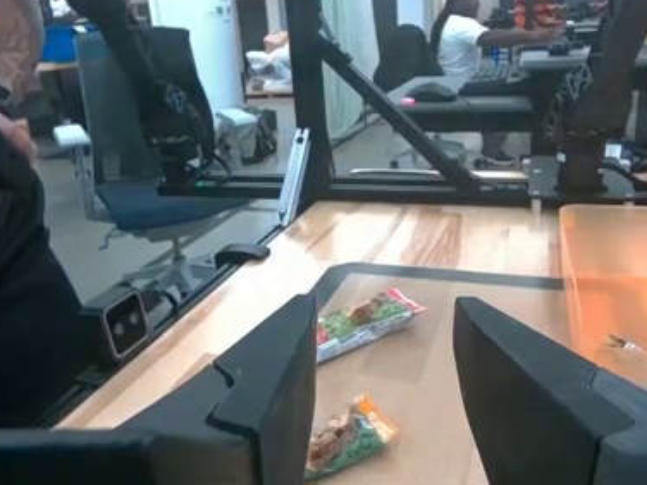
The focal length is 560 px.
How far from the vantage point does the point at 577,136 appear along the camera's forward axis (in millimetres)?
679

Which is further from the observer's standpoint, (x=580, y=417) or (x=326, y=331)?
(x=326, y=331)

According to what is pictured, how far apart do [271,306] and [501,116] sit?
731 millimetres

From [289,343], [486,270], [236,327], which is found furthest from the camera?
[486,270]

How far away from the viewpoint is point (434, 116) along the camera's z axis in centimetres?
114.6

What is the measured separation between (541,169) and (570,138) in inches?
3.04

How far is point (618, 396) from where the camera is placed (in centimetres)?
6.6

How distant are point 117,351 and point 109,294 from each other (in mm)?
45

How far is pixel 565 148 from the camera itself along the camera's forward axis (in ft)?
2.274

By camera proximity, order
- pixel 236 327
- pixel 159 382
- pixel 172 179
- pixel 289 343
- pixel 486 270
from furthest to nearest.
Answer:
pixel 172 179 → pixel 486 270 → pixel 236 327 → pixel 159 382 → pixel 289 343

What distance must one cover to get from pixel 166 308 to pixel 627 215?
1.408ft

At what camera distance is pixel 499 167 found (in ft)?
2.804

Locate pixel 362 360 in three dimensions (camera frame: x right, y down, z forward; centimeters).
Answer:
(2.9, 8.9, 42.6)

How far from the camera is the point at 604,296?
0.487 metres

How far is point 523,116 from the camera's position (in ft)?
3.392

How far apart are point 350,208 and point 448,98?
52.7 cm

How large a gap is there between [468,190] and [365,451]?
1.597 feet

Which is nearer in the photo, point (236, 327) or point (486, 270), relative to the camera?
point (236, 327)

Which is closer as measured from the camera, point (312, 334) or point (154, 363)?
point (312, 334)

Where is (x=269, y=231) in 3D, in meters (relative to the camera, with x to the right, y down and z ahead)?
(-0.068, -0.015, 0.708)

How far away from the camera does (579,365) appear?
0.245 ft

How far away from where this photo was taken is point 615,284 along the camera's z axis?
0.505 meters

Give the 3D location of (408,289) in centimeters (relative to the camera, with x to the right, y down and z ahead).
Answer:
(8.1, 4.4, 53.2)
